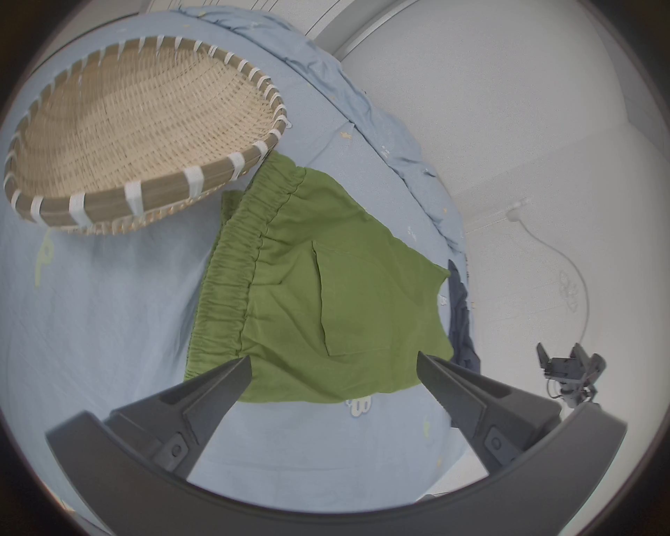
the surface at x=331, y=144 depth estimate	0.325 meters
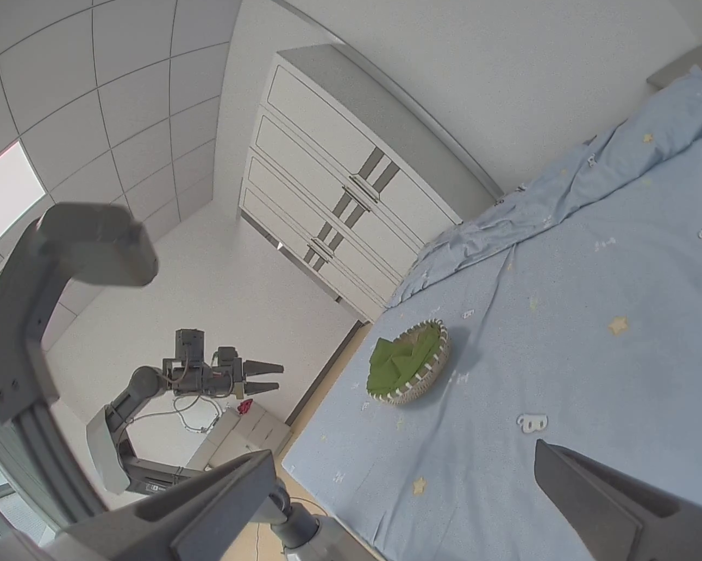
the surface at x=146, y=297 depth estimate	3.254 meters
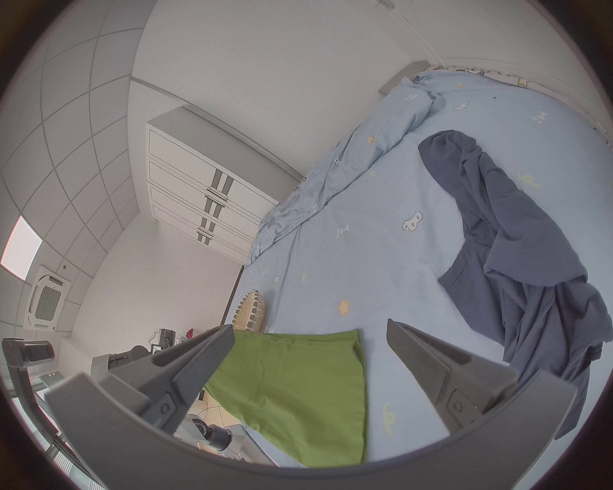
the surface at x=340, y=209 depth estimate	0.589 meters
